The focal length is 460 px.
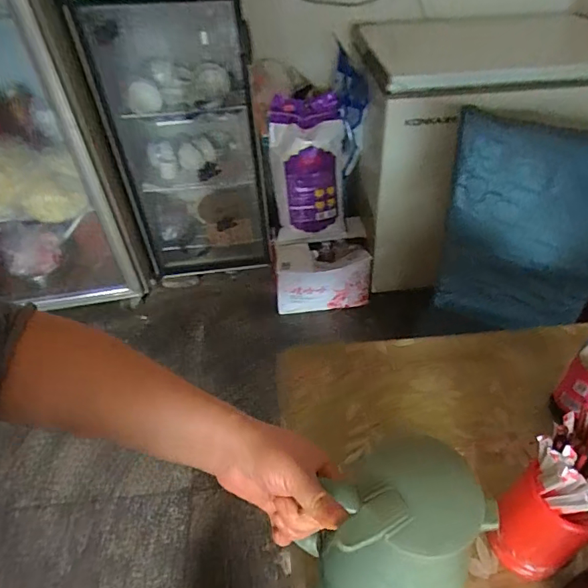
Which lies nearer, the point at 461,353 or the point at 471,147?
the point at 461,353

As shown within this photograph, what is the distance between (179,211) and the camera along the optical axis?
5.890 ft

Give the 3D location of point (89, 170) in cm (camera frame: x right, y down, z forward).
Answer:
(-58.3, -35.0, 140.3)

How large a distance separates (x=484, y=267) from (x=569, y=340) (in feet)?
1.41

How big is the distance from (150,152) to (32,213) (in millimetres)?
448

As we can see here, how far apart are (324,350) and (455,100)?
1.08 meters

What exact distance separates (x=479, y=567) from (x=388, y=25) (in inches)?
81.11

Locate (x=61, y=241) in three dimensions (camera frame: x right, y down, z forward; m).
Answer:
(-0.758, -0.170, 1.601)

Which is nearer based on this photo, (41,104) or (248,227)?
(41,104)

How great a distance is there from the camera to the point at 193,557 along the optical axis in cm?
124.3

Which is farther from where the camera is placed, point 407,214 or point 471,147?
point 407,214

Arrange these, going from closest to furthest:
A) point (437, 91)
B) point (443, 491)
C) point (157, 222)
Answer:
point (443, 491)
point (437, 91)
point (157, 222)

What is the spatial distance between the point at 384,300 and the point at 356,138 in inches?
26.26

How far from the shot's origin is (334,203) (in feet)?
5.80

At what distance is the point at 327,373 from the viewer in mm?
756

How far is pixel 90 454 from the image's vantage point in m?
1.44

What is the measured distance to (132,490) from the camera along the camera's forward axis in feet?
4.50

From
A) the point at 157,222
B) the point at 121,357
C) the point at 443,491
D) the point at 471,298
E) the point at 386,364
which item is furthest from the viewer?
the point at 157,222

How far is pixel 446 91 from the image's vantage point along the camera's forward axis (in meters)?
1.42

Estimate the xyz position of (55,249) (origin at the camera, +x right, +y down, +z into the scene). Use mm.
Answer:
(-790, -145, 1620)

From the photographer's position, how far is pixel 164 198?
1741mm

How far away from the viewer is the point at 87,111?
4.396ft

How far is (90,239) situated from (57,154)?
11.84 inches
